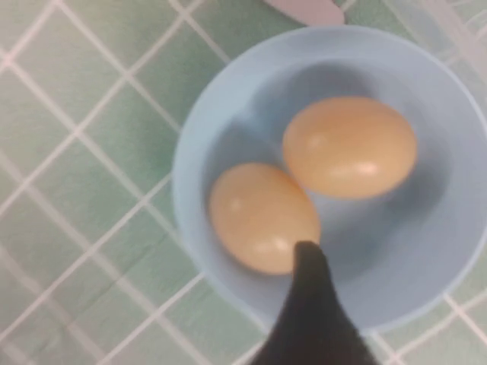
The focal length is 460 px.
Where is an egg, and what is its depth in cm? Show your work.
Pixel: (262, 217)
Edge pixels: (227, 251), (297, 182)
Span in the image = sqrt((297 - 227)**2 + (251 - 182)**2) = 98 px
Physical span ~ 4.4 cm
Distance from the camera = focal length * physical span / span in the image = 460 * 4.4 / 98 = 20.7 cm
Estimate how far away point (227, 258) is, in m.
0.210
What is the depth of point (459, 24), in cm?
20.5
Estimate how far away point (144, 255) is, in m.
0.247
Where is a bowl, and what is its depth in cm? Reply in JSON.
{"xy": [426, 259], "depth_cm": 20.4}
